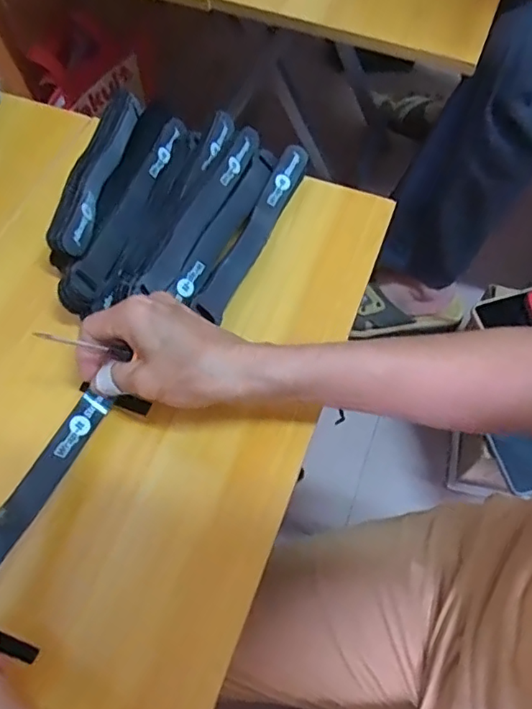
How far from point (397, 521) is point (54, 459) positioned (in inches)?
11.34

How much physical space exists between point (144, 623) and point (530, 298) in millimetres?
672

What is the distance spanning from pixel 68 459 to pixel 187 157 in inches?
10.60

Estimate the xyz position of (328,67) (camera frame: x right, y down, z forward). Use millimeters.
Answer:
(122, -556, 1098)

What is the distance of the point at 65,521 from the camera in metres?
0.411

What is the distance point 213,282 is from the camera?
0.416m

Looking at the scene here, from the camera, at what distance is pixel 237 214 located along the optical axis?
447 millimetres

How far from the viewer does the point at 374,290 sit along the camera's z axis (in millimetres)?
943

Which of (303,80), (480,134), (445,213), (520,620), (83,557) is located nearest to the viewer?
(520,620)

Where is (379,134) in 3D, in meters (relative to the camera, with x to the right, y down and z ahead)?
(0.235, -0.456, 1.175)

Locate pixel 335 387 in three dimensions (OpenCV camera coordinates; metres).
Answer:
(0.041, 0.019, 0.333)

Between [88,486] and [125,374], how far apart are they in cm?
11.7

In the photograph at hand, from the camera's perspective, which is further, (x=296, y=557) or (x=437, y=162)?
(x=437, y=162)

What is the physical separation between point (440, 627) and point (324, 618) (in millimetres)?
87

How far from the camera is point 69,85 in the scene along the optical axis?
87.8 centimetres

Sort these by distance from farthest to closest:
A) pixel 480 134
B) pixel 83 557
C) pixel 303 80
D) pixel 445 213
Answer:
pixel 303 80
pixel 445 213
pixel 480 134
pixel 83 557

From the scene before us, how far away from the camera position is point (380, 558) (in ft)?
1.482

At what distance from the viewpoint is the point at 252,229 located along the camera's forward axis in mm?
446

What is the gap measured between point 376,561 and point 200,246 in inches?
11.11

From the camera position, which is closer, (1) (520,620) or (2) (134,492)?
(1) (520,620)

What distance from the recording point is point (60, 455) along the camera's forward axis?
359mm

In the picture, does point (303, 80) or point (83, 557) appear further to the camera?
point (303, 80)

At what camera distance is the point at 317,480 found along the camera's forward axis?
2.753 ft
